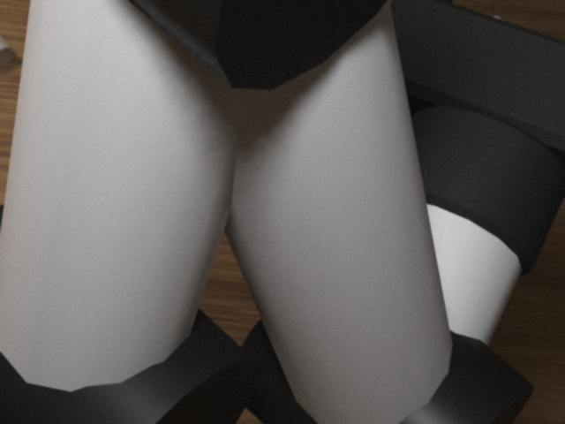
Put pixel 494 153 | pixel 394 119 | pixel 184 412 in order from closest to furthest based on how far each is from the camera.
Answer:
pixel 394 119, pixel 184 412, pixel 494 153

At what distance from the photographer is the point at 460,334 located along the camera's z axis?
0.510m

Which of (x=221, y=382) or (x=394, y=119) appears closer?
(x=394, y=119)

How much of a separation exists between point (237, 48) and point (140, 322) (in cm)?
13.3

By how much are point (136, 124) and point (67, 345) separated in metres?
0.098

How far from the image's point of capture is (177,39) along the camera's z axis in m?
0.284

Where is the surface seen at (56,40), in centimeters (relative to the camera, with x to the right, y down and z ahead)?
(-5.4, -4.1, 31.3)

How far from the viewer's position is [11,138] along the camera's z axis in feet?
2.322

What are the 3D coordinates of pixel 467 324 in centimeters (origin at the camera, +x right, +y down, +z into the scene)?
(7.2, 4.4, 51.3)

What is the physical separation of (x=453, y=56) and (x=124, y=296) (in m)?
0.230

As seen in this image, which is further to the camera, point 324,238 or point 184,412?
point 184,412

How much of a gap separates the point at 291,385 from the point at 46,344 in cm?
12.2

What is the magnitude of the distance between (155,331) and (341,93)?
0.337 feet

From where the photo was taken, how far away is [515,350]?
148.9 centimetres

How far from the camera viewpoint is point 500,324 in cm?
150.3

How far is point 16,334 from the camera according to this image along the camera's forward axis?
15.75 inches

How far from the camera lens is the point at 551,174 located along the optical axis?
0.532 metres

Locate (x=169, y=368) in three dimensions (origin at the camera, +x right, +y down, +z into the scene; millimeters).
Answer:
(-35, 48, 407)

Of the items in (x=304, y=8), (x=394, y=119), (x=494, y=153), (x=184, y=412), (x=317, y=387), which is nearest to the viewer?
(x=304, y=8)

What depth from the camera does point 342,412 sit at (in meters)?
0.474

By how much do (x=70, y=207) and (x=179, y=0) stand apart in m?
0.100

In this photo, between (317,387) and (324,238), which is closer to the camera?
(324,238)

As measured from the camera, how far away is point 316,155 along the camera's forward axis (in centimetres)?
34.4
